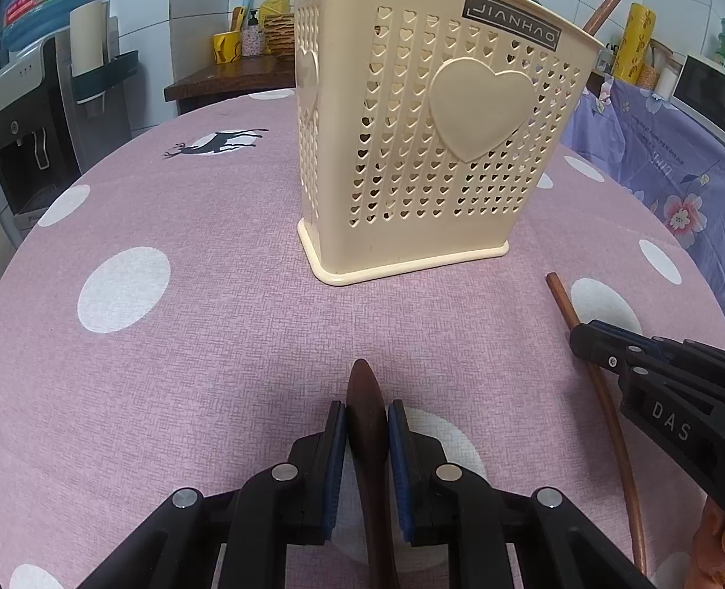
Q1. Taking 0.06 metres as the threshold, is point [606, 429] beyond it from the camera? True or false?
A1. true

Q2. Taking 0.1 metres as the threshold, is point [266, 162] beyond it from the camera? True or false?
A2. true

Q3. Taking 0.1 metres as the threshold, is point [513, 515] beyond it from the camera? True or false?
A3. false

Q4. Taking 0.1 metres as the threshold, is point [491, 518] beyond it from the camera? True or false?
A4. false

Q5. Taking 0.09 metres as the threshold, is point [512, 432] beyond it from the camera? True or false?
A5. true

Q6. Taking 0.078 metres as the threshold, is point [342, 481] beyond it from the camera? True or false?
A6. true

